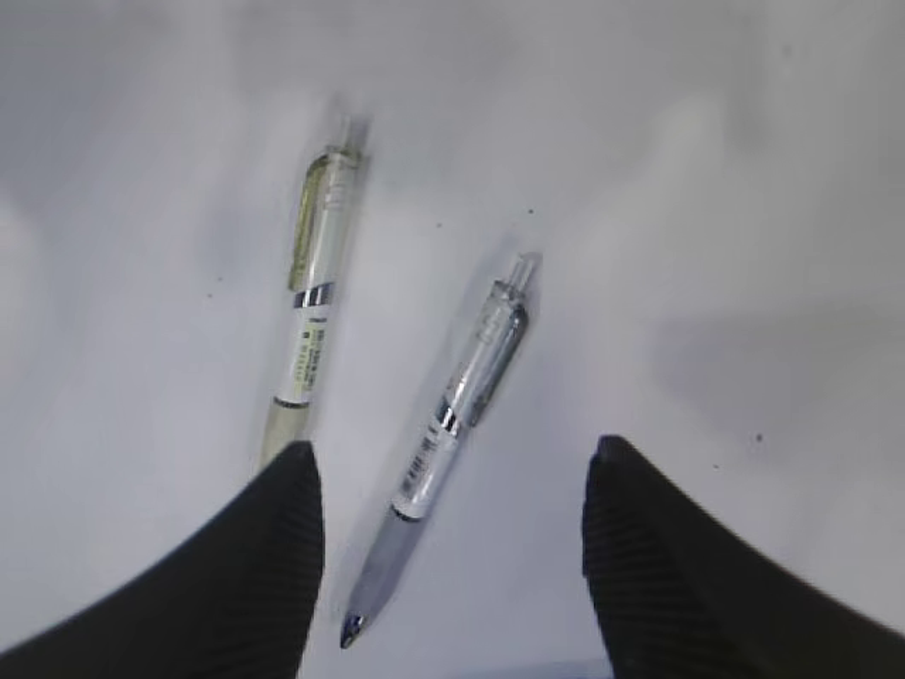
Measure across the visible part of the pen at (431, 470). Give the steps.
Real size ≈ 15.0 cm
Opposite edges: (347, 647), (534, 255)
Apparent size = sqrt((534 - 347)^2 + (647 - 255)^2) = 434 px
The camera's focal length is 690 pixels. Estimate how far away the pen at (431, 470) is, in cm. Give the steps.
Depth = focal length * real size / apparent size = 690 * 15.0 / 434 = 23.8 cm
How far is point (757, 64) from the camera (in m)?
0.21
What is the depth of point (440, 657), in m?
0.25
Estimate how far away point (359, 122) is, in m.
0.22
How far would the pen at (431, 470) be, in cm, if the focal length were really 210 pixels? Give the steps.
Depth = focal length * real size / apparent size = 210 * 15.0 / 434 = 7.3 cm
